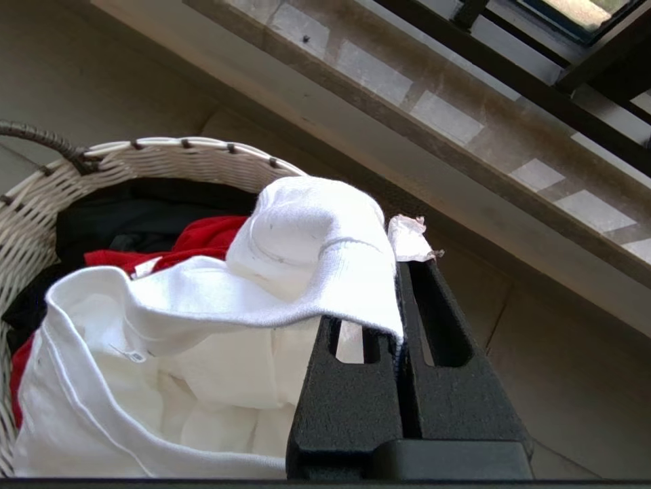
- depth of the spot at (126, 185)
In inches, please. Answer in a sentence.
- The spot at (126, 185) sits 17.0in from the camera.
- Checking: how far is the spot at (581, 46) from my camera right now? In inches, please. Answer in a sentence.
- In this image, the depth of the spot at (581, 46) is roughly 18.6in.
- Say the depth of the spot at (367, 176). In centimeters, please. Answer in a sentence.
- In camera coordinates, the spot at (367, 176) has a depth of 72.3cm.
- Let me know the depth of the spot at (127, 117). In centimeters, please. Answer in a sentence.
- Looking through the camera, the spot at (127, 117) is about 72.6cm away.
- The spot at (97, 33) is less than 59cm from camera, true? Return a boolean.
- false
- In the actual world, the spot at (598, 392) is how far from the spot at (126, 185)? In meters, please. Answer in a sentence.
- A straight line from the spot at (598, 392) to the spot at (126, 185) would be 0.789m long.
